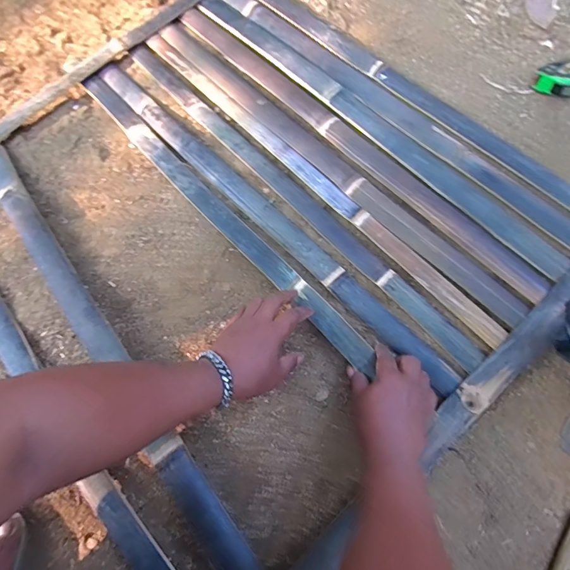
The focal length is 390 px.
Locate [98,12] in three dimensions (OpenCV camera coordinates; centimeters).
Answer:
(-38.6, -56.5, 80.7)

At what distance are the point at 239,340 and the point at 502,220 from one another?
1.479ft

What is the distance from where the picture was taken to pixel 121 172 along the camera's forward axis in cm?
67.7

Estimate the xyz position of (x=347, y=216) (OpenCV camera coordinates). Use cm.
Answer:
(9.6, -10.6, 60.3)

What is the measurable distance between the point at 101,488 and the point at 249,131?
578 mm

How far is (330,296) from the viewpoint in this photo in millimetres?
582

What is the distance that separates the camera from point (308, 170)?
2.101 feet

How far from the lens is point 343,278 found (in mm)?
576

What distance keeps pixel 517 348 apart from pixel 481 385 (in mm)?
72

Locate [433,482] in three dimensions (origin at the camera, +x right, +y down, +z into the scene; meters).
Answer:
(0.185, 0.247, 0.487)

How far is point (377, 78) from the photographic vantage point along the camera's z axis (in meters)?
0.70

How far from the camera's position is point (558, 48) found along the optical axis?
718 millimetres

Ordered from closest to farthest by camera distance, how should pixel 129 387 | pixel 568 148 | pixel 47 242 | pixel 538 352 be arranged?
pixel 129 387 → pixel 538 352 → pixel 47 242 → pixel 568 148

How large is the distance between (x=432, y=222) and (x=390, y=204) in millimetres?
71

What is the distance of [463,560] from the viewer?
45.7 centimetres

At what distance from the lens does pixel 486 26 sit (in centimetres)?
74.2

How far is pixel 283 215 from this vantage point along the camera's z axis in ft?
2.04

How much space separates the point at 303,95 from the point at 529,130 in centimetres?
39.3

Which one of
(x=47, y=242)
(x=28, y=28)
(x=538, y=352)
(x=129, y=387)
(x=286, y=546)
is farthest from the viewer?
(x=28, y=28)

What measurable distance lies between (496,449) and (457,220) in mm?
328

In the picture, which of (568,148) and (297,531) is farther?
(568,148)

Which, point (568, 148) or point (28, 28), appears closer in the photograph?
point (568, 148)

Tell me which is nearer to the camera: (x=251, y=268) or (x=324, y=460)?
(x=324, y=460)
